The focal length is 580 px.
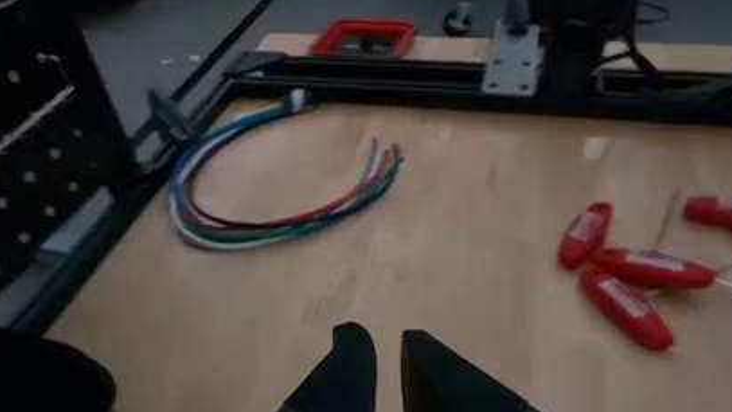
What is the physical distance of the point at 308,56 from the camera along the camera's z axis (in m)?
0.718

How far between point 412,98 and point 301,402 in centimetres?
58.0

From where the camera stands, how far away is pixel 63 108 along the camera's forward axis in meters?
0.450

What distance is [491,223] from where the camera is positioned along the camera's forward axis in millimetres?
481

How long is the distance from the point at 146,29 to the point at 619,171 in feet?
10.032

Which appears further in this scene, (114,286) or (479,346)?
(114,286)

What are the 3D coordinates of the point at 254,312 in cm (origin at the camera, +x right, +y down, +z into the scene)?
(-8.2, 7.8, 41.9)

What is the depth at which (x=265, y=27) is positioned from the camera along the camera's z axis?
2.959m

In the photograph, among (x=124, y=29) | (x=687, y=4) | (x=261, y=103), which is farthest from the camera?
(x=124, y=29)

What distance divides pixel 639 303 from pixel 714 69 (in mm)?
361

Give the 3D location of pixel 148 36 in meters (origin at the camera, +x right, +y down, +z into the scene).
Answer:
(-1.129, -0.873, 3.023)

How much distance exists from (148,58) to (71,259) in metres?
2.590

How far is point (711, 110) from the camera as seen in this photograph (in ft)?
1.862

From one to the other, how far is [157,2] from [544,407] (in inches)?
141.28

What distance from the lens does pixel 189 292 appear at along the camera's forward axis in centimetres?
43.9

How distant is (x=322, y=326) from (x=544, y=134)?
0.309 m

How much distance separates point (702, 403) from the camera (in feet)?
1.127

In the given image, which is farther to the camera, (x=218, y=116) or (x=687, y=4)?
(x=687, y=4)

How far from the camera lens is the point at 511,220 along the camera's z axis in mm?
483

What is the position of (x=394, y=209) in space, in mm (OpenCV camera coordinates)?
(24, 4, 504)

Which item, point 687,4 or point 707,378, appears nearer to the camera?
point 707,378

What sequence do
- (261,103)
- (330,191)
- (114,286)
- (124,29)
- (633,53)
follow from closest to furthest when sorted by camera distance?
(114,286) → (330,191) → (633,53) → (261,103) → (124,29)

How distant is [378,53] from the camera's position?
2.375 feet
